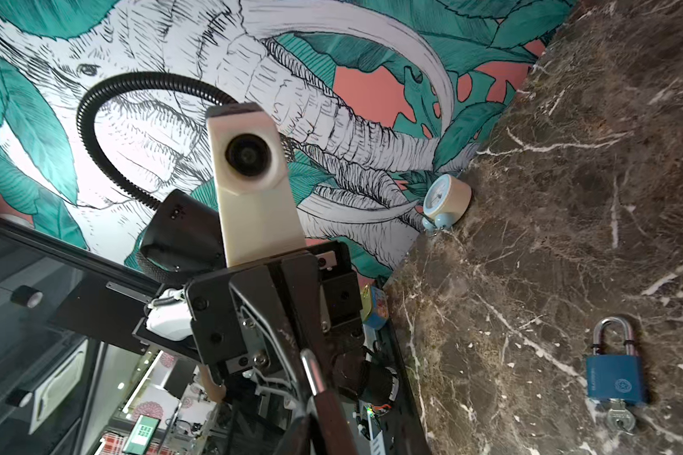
Question: Drag the key at (620, 418) horizontally toward the nearest side edge of the frame. Which of its sides is at the front, left or right?
Answer: right

Question: Looking at this photo directly, which side of the picture is the key at (620, 418) on, right or left?
Answer: right

Question: With x increasing rightward, is the step dx from the blue padlock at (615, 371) to the image centre positive?
Answer: no

